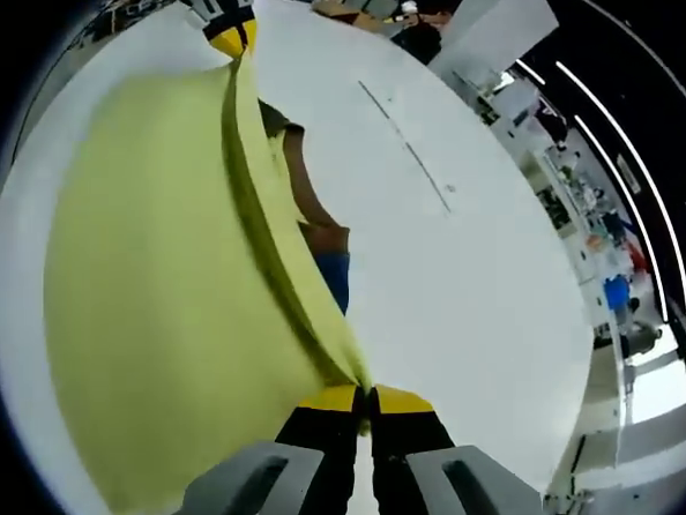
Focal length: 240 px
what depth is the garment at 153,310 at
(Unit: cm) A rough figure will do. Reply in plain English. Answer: The depth is 10 cm.
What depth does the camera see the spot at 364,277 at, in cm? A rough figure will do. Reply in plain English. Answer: Roughly 17 cm from the viewpoint.
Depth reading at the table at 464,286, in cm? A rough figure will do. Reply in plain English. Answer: That's 22 cm.
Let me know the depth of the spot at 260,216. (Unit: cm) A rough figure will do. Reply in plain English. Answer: 14 cm, roughly.
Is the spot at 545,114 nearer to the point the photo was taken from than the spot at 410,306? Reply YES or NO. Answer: NO.
